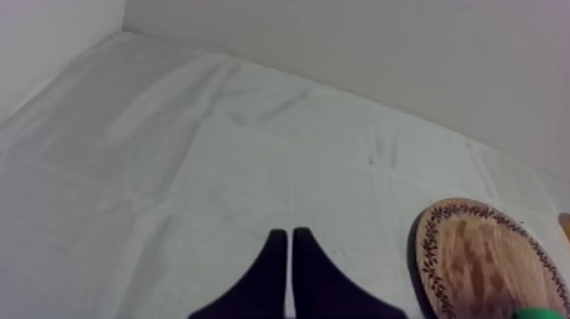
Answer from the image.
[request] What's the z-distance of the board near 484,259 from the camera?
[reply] About 40.2 cm.
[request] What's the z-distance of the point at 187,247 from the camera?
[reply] About 31.8 cm.
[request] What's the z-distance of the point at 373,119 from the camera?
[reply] About 62.1 cm.
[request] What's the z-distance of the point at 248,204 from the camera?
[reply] About 38.3 cm.
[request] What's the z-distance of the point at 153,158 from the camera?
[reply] About 39.7 cm.
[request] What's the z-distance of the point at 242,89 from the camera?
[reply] About 56.8 cm.
